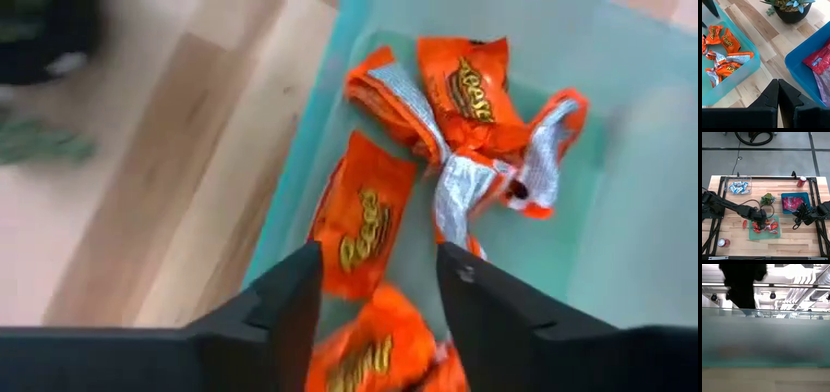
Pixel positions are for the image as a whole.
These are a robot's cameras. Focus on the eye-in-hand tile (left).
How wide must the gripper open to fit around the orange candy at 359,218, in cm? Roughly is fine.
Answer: My estimate is 4 centimeters.
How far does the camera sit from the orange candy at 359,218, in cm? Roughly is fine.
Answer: Somewhere near 17 centimeters.
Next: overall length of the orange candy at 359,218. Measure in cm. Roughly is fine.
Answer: I'd say 8 centimeters.
